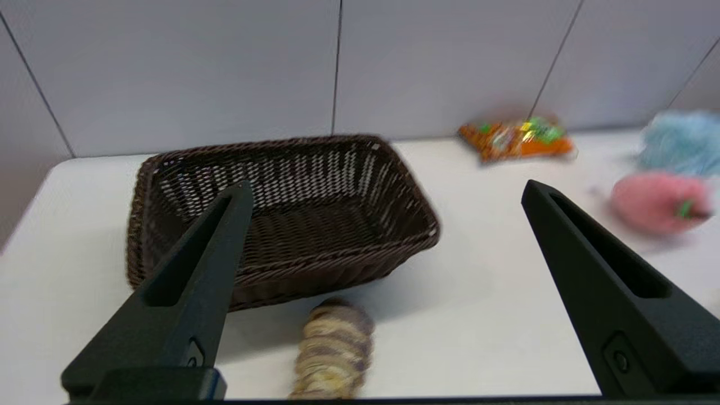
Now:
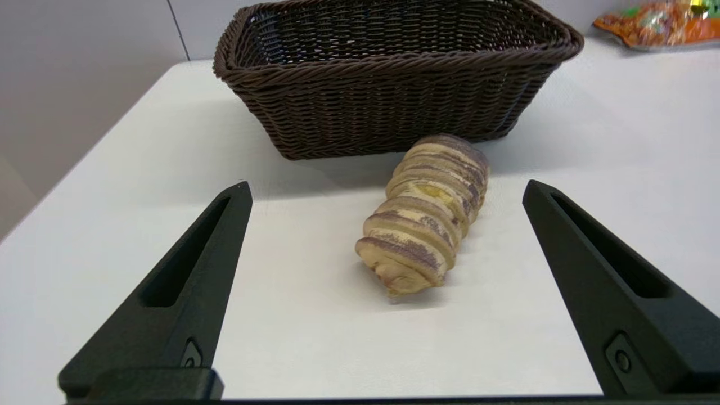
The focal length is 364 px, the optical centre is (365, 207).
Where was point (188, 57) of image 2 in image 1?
[72, 154]
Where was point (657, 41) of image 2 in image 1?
[502, 156]
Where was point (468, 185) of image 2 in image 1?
[356, 363]
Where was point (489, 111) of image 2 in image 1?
[374, 271]
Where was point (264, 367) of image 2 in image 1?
out of view
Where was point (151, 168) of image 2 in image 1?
[51, 337]
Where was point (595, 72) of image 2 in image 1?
[458, 188]
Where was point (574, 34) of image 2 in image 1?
[434, 223]
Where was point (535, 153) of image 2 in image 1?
[410, 293]
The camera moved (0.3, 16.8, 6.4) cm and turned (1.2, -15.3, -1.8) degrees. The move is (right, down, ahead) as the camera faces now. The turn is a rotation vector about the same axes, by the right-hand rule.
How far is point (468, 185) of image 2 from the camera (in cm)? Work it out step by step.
In image 1: (356, 363)
Lens distortion: small
With the camera's turn undone = (356, 363) rotated by (-1.2, 15.3, 1.8) degrees = (450, 378)
Shift in y = 378 − 185 = 193 px
Pixels from centre = 378 − 207 = 171 px
Depth = (focal length × move down − pixels from centre × move ahead) ÷ shift = (364 × 16.8 − 171 × 6.4) ÷ 193 = (6115.2 − 1094.4) ÷ 193 = 5020.8 ÷ 193 = 26.0 cm
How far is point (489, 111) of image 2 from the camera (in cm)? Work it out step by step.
In image 1: (374, 271)
Lens distortion: small
With the camera's turn undone = (374, 271) rotated by (-1.2, 15.3, 1.8) degrees = (472, 284)
Shift in y = 284 − 111 = 173 px
Pixels from centre = 284 − 207 = 77 px
Depth = (focal length × move down − pixels from centre × move ahead) ÷ shift = (364 × 16.8 − 77 × 6.4) ÷ 173 = (6115.2 − 492.8) ÷ 173 = 5622.4 ÷ 173 = 32.5 cm
